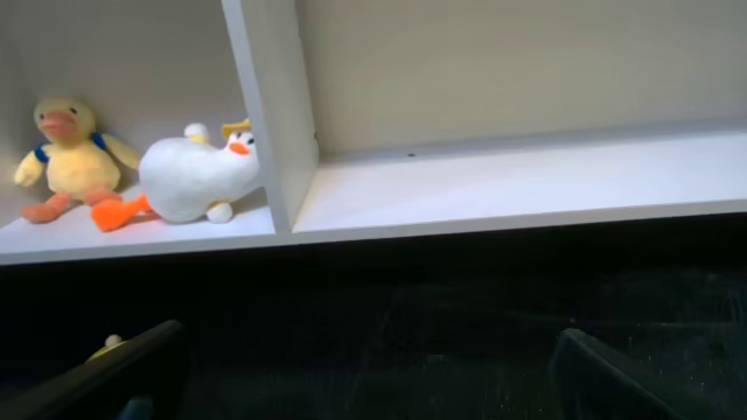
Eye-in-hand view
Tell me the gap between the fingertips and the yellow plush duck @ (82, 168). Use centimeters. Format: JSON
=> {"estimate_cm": 44}
